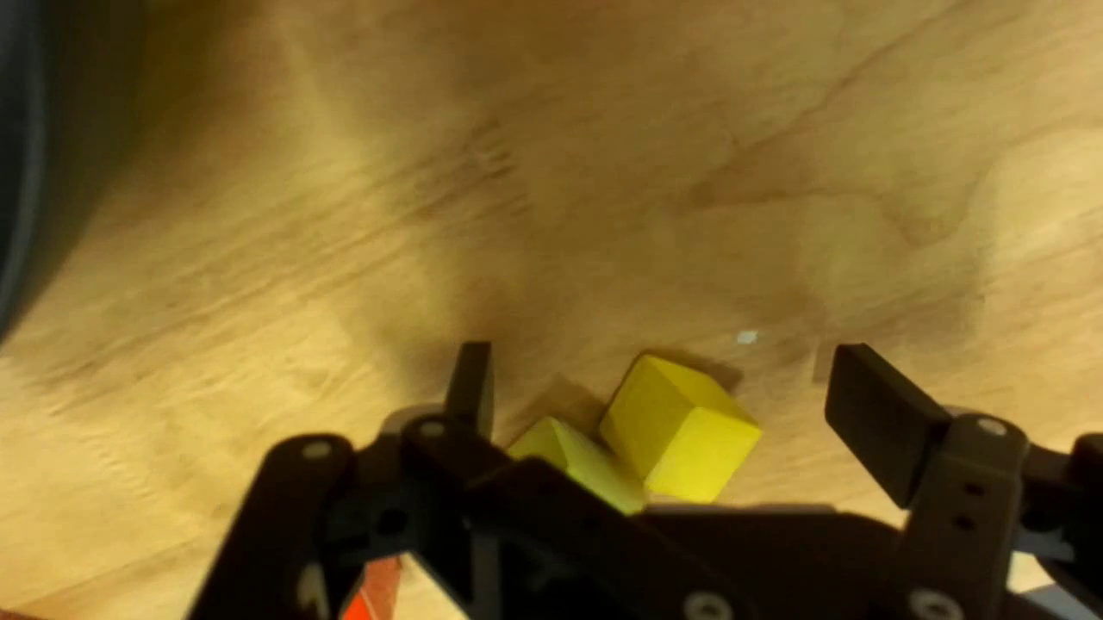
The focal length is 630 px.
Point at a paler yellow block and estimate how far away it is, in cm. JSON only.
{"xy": [590, 468], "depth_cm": 15.7}
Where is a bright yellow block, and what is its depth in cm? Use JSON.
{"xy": [681, 430], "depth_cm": 15.0}
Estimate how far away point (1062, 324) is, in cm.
16.7
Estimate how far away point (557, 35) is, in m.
0.124
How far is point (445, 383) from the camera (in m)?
0.164
